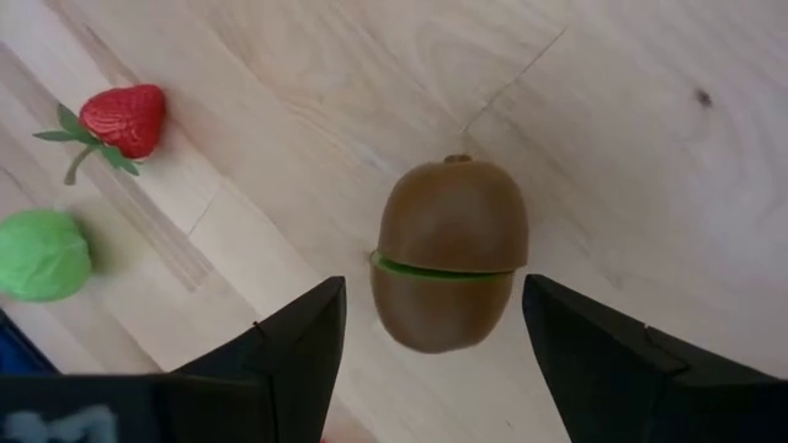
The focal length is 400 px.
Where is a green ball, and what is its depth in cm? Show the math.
Position in the image: (44, 257)
Opposite edges: (45, 209), (45, 300)
Size in the image = 300 - 209 = 91 px
True size ~ 4.9 cm
Distance from the camera = focal length * true size / size in the image = 400 * 4.9 / 91 = 21.5 cm
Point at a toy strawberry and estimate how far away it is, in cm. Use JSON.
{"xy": [116, 127], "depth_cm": 16.9}
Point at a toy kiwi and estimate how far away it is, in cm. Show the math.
Position in the image: (450, 254)
Opposite edges: (424, 351), (474, 162)
Size in the image = sqrt((474 - 424)**2 + (351 - 162)**2) = 196 px
True size ~ 6.2 cm
Distance from the camera = focal length * true size / size in the image = 400 * 6.2 / 196 = 12.7 cm
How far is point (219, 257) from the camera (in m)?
0.205
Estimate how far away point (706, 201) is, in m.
0.130
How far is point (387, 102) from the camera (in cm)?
15.5
